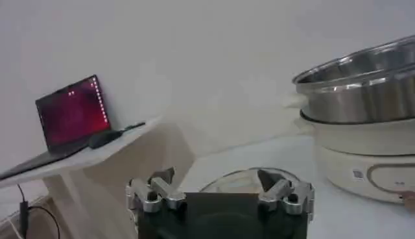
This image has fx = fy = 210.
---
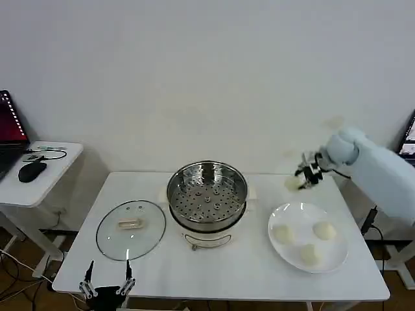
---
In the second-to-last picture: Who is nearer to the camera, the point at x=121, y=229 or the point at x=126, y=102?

The point at x=126, y=102 sits closer.

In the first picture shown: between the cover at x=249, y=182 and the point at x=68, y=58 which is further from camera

The point at x=68, y=58, it's more distant.

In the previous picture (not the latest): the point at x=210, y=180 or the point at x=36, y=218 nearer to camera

The point at x=210, y=180 sits closer.

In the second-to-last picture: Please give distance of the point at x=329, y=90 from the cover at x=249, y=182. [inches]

Close to 12.5 in.

